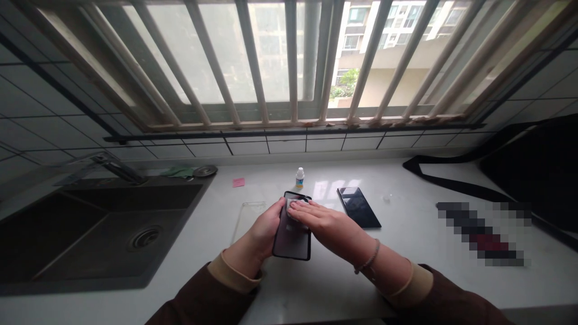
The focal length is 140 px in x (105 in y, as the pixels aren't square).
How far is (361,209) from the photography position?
0.41 metres

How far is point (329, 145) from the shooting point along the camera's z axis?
582mm

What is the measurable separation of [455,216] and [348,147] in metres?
0.40

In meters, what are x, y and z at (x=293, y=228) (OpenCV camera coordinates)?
(-0.001, 0.181, 0.301)

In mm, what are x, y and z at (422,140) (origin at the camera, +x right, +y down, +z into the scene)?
(533, -127, 600)

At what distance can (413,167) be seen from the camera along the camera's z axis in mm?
580

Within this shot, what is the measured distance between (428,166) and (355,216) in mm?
399

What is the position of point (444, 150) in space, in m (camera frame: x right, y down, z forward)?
(0.646, -0.070, 0.619)

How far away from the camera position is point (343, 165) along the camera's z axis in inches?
22.83

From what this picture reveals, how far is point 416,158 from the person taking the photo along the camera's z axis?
2.040 feet

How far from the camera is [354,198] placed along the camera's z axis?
0.44 metres

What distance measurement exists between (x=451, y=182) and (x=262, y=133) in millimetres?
690

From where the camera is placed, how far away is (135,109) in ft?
1.48

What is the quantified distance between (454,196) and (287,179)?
0.61 meters

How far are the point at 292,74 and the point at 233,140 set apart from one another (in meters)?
0.34

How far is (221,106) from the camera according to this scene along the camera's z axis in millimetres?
460

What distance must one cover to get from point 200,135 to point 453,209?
0.83 m

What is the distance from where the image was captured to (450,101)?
492 millimetres
